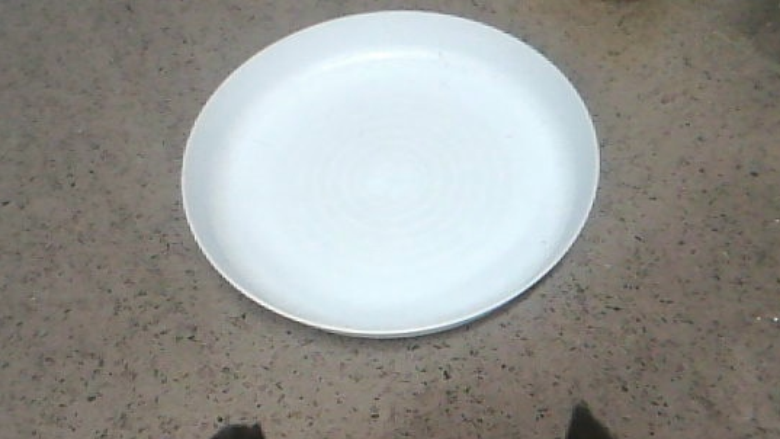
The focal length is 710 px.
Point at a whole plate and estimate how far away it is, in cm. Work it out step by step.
Position in the image: (391, 172)
Opposite edges: (183, 174), (597, 174)
Apparent size = 597 - 183 = 414 px
Actual size: about 18.1 cm
Depth = focal length * actual size / apparent size = 710 * 18.1 / 414 = 31.0 cm
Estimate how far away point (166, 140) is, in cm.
35.4
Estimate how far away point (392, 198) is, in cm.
32.5
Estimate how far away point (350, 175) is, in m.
0.333
